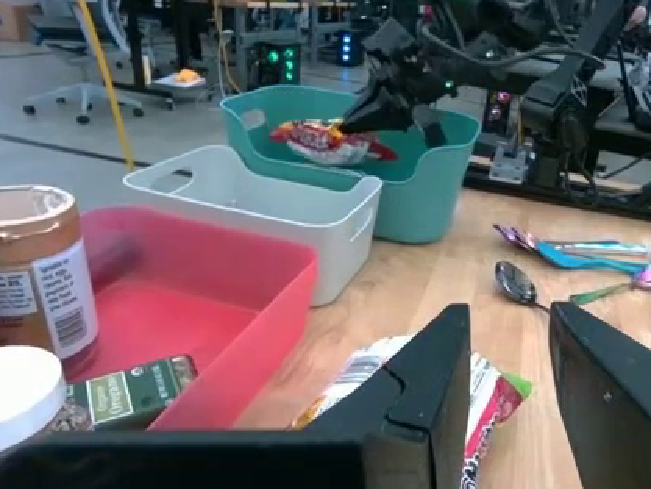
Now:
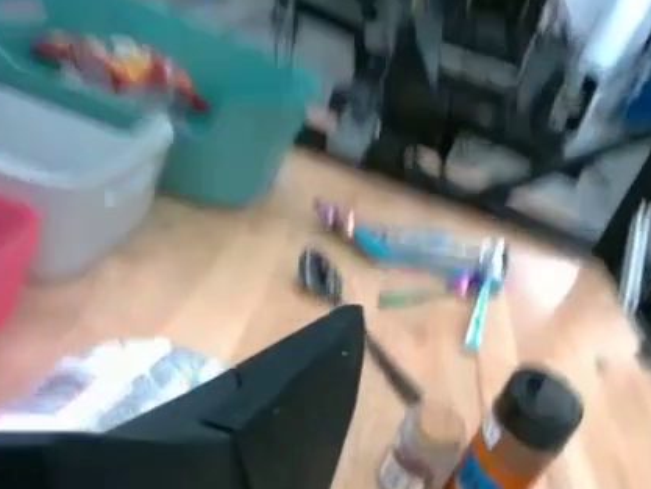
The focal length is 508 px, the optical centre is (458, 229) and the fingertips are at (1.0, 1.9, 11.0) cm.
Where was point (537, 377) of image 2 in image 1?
out of view
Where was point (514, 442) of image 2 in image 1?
out of view
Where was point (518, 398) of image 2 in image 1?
out of view
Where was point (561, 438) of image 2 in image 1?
out of view
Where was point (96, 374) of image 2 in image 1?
[380, 357]
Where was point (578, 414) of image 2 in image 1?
out of view
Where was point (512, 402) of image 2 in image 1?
out of view
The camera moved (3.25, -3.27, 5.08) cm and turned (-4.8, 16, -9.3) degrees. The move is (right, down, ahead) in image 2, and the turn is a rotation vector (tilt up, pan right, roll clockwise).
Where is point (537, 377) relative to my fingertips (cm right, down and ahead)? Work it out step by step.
Same point in image 1: out of view, so can't triangulate
Depth by eye ≈ 28.1 cm
Right of the camera = (x − centre x) × depth ÷ focal length = (537 − 458) × 28.1 ÷ 508 = 4.4 cm
Down from the camera = (y − centre y) × depth ÷ focal length = (377 − 229) × 28.1 ÷ 508 = 8.2 cm
From the fingertips = (right, down, depth) − fingertips = (4.4, 8.2, 28.1) − (1.0, 1.9, 11.0) = (3.4, 6.3, 17.1) cm
Between the fingers? no
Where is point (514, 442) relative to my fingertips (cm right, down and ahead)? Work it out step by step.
Same point in image 1: out of view, so can't triangulate
Depth by eye ≈ 26.3 cm
Right of the camera = (x − centre x) × depth ÷ focal length = (514 − 458) × 26.3 ÷ 508 = 2.9 cm
Down from the camera = (y − centre y) × depth ÷ focal length = (442 − 229) × 26.3 ÷ 508 = 11.0 cm
From the fingertips = (right, down, depth) − fingertips = (2.9, 11.0, 26.3) − (1.0, 1.9, 11.0) = (1.9, 9.1, 15.3) cm
Between the fingers? no
